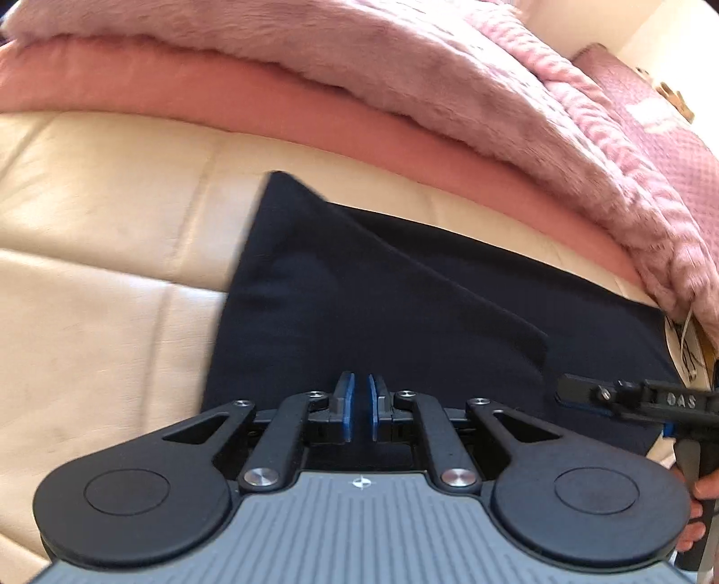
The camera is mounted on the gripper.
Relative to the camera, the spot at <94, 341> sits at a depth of 5.2 inches.
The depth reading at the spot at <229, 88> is 9.4 inches.
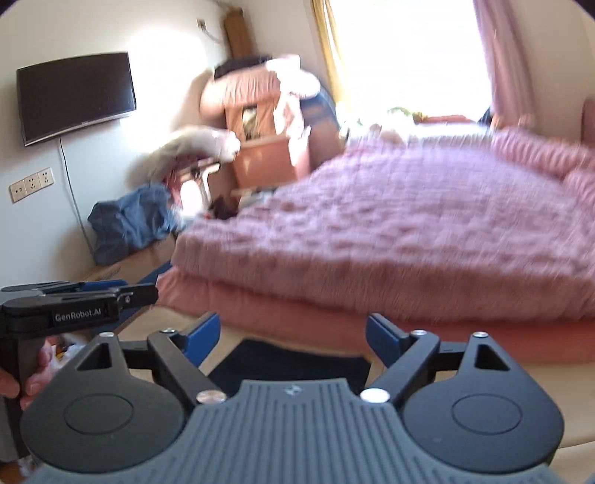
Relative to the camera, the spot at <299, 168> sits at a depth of 75.4 inches.
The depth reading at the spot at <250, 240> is 24.4 inches.
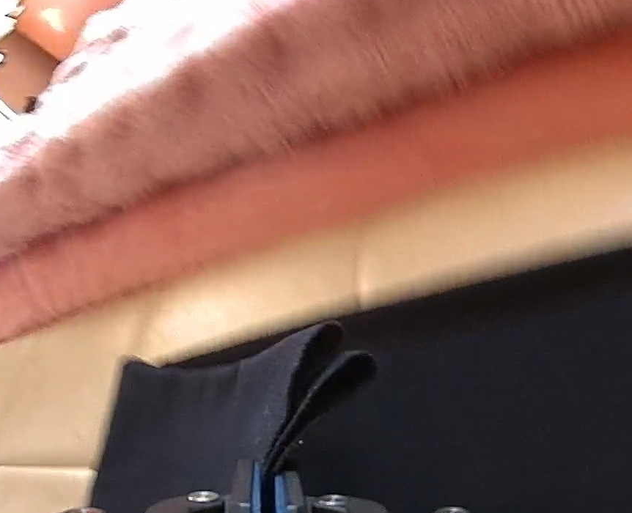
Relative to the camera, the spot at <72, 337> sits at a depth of 18.9 inches.
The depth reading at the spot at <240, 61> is 14.1 inches.
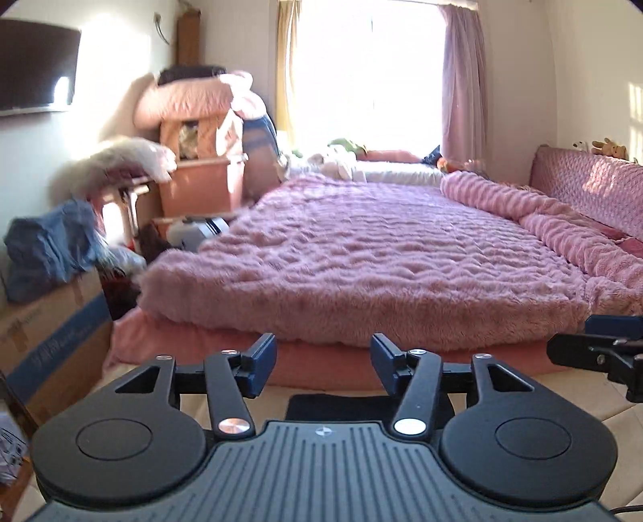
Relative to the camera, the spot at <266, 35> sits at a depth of 67.3 inches.
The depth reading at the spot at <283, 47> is 68.7 inches.
